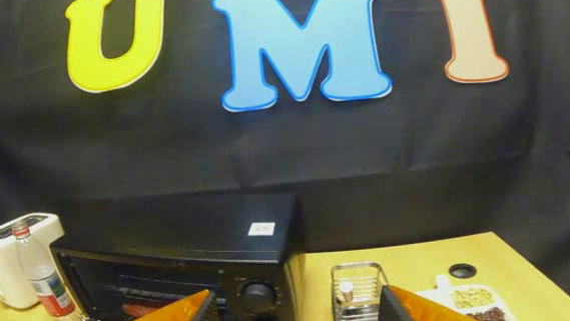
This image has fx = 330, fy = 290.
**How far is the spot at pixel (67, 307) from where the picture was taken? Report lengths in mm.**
It's 391 millimeters away.

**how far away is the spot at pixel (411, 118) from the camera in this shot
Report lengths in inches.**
Looks like 24.3 inches.

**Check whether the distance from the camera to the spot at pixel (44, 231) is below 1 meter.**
yes

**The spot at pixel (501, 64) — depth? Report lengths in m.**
0.572 meters or so.

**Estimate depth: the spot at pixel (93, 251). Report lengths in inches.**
It's about 13.6 inches away.

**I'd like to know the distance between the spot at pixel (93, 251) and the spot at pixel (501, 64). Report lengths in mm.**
roughly 854 millimeters

